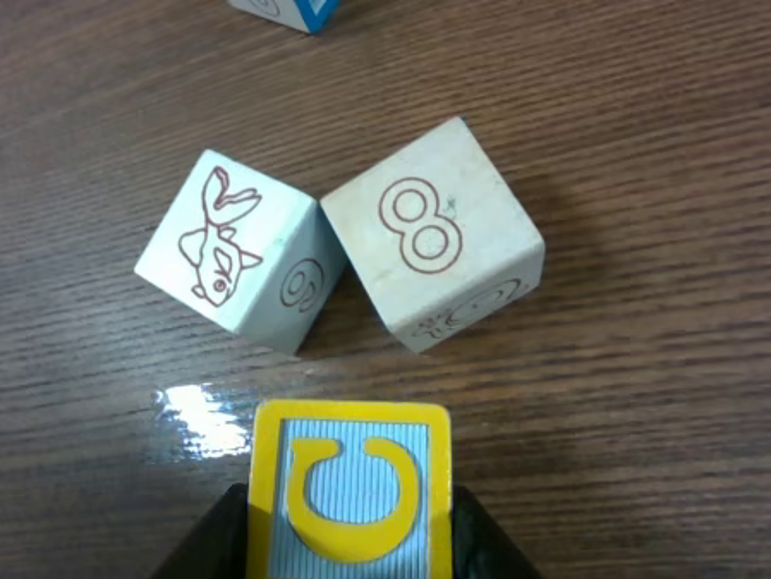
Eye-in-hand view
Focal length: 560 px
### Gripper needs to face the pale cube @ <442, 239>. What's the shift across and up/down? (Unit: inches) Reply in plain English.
Slide 0.6 in to the right and 1.7 in up.

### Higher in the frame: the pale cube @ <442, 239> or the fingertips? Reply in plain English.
The pale cube @ <442, 239> is higher in the frame.

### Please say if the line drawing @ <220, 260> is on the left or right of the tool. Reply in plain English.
Looks like left.

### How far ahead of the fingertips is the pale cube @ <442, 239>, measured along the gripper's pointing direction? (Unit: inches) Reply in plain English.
Approx. 0.8 in.

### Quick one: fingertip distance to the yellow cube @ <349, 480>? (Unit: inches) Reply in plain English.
Looks like 0.7 in.

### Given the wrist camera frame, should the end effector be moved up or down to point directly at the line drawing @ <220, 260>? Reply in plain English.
Up, in the camera frame.

